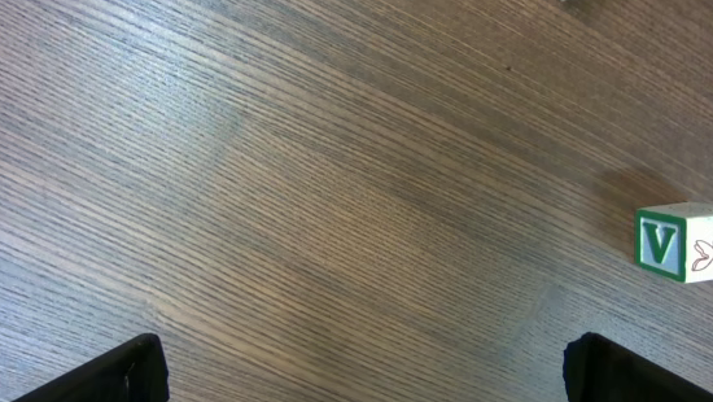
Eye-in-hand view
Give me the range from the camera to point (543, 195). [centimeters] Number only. 19.6
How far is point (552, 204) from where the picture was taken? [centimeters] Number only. 19.7
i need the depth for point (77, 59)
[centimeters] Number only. 17.4
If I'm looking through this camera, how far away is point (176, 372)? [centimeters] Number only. 19.2
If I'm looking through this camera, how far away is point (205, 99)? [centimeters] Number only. 17.9
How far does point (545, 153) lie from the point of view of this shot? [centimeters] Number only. 19.4
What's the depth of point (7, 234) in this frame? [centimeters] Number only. 17.9
